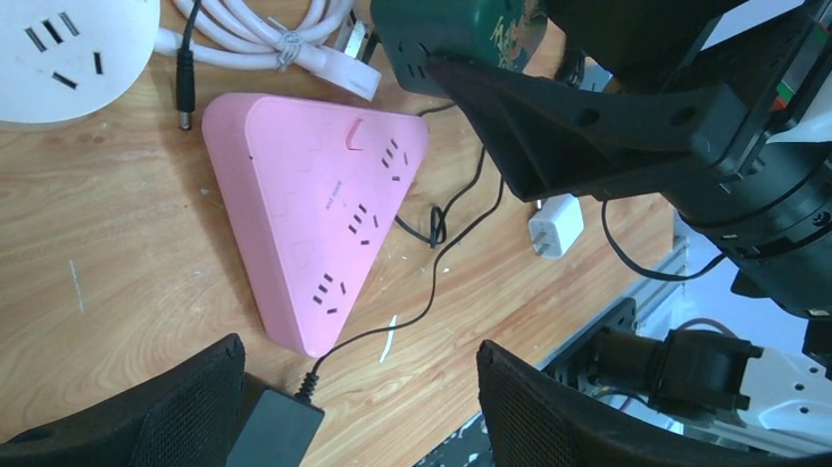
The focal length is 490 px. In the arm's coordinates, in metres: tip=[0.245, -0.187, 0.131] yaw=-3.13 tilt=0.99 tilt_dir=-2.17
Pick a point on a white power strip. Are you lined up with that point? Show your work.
White power strip: pixel (10, 65)
Going straight down, the gripper lands at: (195, 289)
Offset right in the image: about -0.074 m
Offset up in the image: about 0.085 m
Image right, in the arm's axes = (cos(yaw), sin(yaw)) = (cos(-3.13), sin(-3.13)) = (-1.000, -0.012)
Image up, in the arm's axes = (-sin(yaw), cos(yaw)) = (0.012, -1.000)
Move = offset right * image right + offset up * image up = -0.074 * (-1.000, -0.012) + 0.085 * (0.012, -1.000) = (0.075, -0.084) m
Target = tip + move = (0.245, -0.187) + (0.075, -0.084) = (0.320, -0.271) m
Distance to move = sqrt(0.075^2 + (-0.084)^2) = 0.113 m
Lined up (within 0.02 m)? 0.113 >= 0.02, so no
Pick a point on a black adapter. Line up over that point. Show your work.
Black adapter: pixel (277, 423)
Going straight down, the gripper lands at: (195, 289)
Offset right in the image: about 0.030 m
Offset up in the image: about -0.068 m
Image right, in the arm's axes = (cos(yaw), sin(yaw)) = (cos(-3.13), sin(-3.13)) = (-1.000, -0.012)
Image up, in the arm's axes = (-sin(yaw), cos(yaw)) = (0.012, -1.000)
Move = offset right * image right + offset up * image up = 0.030 * (-1.000, -0.012) + (-0.068) * (0.012, -1.000) = (-0.031, 0.068) m
Target = tip + move = (0.245, -0.187) + (-0.031, 0.068) = (0.214, -0.119) m
Distance to move = sqrt((-0.031)^2 + 0.068^2) = 0.075 m
Lined up to begin with (within 0.02 m)? 0.075 >= 0.02, so no
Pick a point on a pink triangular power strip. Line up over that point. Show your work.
Pink triangular power strip: pixel (315, 159)
Going straight down, the gripper lands at: (195, 289)
Offset right in the image: about 0.041 m
Offset up in the image: about 0.063 m
Image right, in the arm's axes = (cos(yaw), sin(yaw)) = (cos(-3.13), sin(-3.13)) = (-1.000, -0.012)
Image up, in the arm's axes = (-sin(yaw), cos(yaw)) = (0.012, -1.000)
Move = offset right * image right + offset up * image up = 0.041 * (-1.000, -0.012) + 0.063 * (0.012, -1.000) = (-0.040, -0.063) m
Target = tip + move = (0.245, -0.187) + (-0.040, -0.063) = (0.205, -0.250) m
Distance to move = sqrt((-0.040)^2 + (-0.063)^2) = 0.075 m
Lined up to begin with (within 0.02 m)? 0.075 >= 0.02, so no
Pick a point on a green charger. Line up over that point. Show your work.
Green charger: pixel (482, 31)
Going straight down, the gripper lands at: (195, 289)
Offset right in the image: about 0.075 m
Offset up in the image: about 0.111 m
Image right, in the arm's axes = (cos(yaw), sin(yaw)) = (cos(-3.13), sin(-3.13)) = (-1.000, -0.012)
Image up, in the arm's axes = (-sin(yaw), cos(yaw)) = (0.012, -1.000)
Move = offset right * image right + offset up * image up = 0.075 * (-1.000, -0.012) + 0.111 * (0.012, -1.000) = (-0.074, -0.112) m
Target = tip + move = (0.245, -0.187) + (-0.074, -0.112) = (0.171, -0.299) m
Distance to move = sqrt((-0.074)^2 + (-0.112)^2) = 0.134 m
Lined up to begin with (within 0.02 m)? 0.134 >= 0.02, so no
